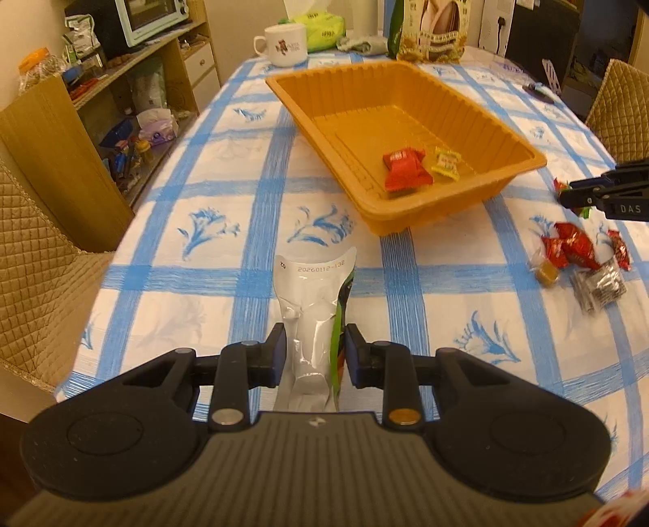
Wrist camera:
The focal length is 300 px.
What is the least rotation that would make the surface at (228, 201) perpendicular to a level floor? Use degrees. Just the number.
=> 90
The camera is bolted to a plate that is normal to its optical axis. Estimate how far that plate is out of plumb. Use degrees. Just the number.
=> 56
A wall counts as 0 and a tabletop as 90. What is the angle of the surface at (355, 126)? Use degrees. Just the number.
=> 89
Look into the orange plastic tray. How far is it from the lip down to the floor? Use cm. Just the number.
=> 6.5
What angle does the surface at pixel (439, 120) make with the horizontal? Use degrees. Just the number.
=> 73
